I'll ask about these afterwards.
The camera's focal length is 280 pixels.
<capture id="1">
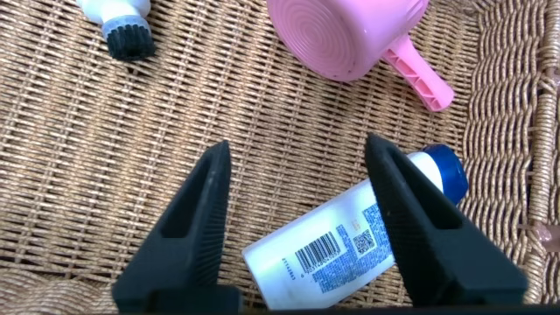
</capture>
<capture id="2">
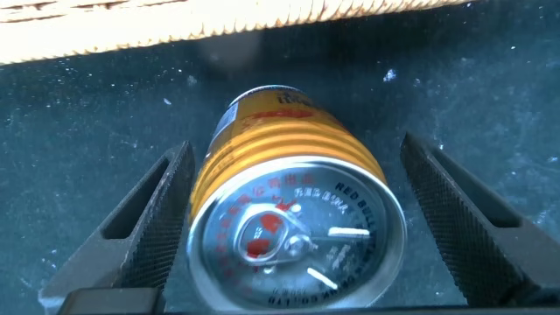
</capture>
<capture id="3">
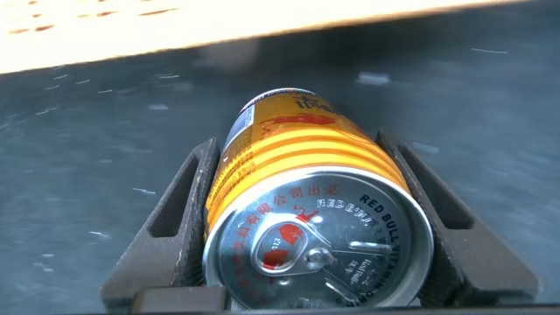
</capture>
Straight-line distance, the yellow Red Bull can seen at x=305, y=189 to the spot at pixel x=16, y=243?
Roughly 19.8 centimeters.
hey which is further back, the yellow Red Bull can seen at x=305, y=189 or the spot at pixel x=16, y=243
The spot at pixel x=16, y=243.
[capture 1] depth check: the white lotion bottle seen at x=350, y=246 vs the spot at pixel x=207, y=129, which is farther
The spot at pixel x=207, y=129.
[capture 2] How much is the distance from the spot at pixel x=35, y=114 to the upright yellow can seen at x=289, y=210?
Roughly 14.5 centimeters.
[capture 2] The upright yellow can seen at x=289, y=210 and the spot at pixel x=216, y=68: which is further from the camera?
The spot at pixel x=216, y=68.
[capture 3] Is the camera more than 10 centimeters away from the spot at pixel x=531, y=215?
Yep.
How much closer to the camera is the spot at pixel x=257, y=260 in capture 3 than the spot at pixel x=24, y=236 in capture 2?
8.9 centimeters.
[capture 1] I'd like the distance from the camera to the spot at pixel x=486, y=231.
Roughly 20.6 centimeters.
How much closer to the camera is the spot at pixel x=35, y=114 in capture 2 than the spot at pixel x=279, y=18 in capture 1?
4.0 centimeters.
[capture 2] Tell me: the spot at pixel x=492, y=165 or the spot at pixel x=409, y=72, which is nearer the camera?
The spot at pixel x=409, y=72.
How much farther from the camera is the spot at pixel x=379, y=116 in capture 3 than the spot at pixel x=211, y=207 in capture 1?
7.7 centimeters.
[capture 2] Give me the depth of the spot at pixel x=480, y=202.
Roughly 8.1 centimeters.
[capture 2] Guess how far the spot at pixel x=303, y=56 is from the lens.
Roughly 14.1 centimeters.
